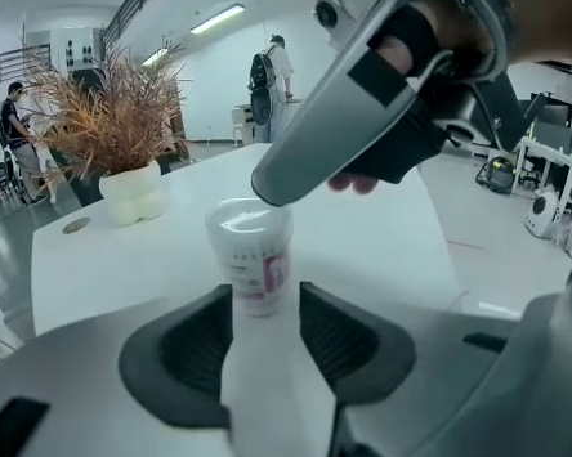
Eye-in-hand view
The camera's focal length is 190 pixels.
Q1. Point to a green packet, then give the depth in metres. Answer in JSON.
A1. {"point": null, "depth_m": null}

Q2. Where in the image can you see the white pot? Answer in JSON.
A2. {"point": [132, 191]}

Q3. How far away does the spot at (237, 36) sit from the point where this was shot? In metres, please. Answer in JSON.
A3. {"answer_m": 2.272}

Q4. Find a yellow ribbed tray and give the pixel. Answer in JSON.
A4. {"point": null}

